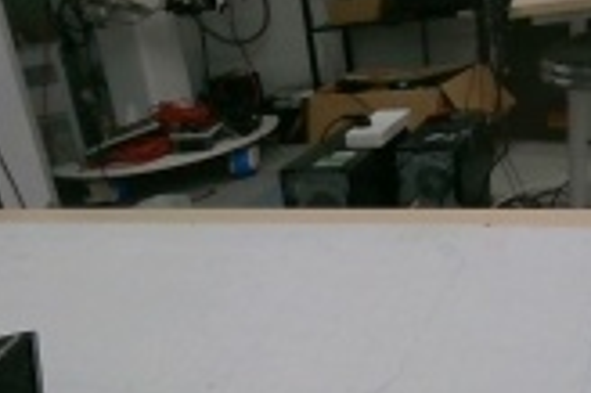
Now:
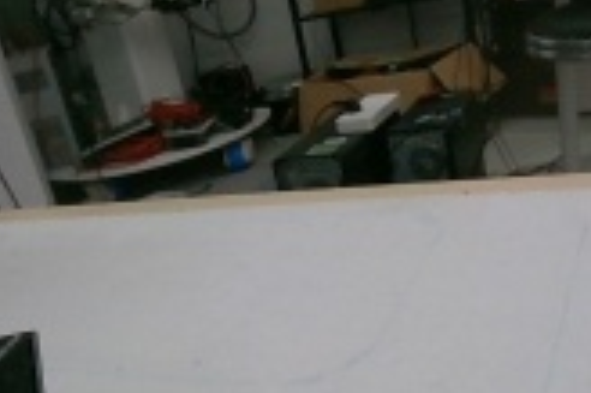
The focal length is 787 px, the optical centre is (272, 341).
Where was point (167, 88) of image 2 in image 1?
[176, 90]
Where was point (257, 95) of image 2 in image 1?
[266, 103]
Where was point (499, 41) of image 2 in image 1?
[510, 64]
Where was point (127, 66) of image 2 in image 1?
[138, 66]
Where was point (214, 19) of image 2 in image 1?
[227, 25]
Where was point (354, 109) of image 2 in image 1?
[364, 124]
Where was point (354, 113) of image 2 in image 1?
[364, 128]
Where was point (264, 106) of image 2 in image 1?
[273, 114]
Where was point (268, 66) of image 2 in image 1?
[278, 74]
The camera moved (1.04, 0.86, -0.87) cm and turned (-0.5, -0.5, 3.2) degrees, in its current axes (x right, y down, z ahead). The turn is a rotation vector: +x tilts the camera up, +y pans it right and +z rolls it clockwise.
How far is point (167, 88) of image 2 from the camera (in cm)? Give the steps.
Match in image 1: (176, 90)
Lens distortion: small
Without the rotation = (176, 90) rotated by (0.5, 0.5, -3.2) degrees = (169, 88)
Shift in x = 169 - 167 = 2 px, too small to triangulate
Depth ~ 318.0 cm
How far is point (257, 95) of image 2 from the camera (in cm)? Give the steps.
Match in image 1: (266, 103)
Lens distortion: small
Without the rotation = (266, 103) rotated by (0.5, 0.5, -3.2) degrees = (259, 96)
Shift in x = 259 - 257 = 2 px, too small to triangulate
Depth ~ 337.4 cm
